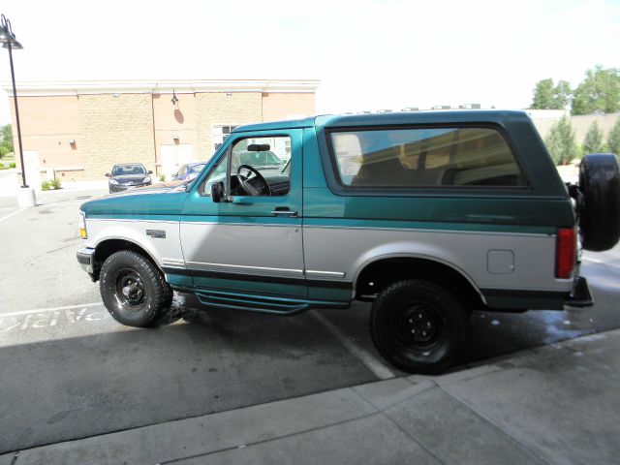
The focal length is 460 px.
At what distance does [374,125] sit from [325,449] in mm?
2437

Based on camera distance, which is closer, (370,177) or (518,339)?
(370,177)

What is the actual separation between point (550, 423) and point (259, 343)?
2.57 m

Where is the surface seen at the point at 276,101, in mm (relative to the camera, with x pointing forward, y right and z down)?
(32125, -2310, -9074)

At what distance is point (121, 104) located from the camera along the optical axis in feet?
99.0

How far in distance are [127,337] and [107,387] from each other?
1034mm

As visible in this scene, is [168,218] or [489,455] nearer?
[489,455]

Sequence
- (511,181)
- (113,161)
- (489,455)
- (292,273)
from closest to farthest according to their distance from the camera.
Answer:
(489,455), (511,181), (292,273), (113,161)

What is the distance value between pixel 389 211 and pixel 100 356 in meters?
2.97

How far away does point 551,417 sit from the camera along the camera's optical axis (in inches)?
124

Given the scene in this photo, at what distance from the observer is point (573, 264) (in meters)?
3.34

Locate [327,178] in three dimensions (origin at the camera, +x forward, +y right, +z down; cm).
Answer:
(385, 15, -45)

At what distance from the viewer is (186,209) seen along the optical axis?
4.41 metres

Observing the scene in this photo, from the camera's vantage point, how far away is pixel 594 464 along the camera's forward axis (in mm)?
2662

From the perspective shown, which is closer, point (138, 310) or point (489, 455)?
point (489, 455)

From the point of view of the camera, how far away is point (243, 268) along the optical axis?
4.25 meters

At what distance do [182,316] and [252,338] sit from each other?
1.10 metres

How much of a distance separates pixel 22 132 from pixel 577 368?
34.3 metres

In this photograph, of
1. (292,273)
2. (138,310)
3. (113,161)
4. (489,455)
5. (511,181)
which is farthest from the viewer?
(113,161)

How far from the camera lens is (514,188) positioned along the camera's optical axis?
3400 mm

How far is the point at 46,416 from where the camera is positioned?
3.34 meters

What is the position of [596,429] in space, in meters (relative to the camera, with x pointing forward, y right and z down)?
(2.99, 1.84, 1.27)

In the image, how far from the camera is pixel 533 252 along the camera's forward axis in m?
3.35
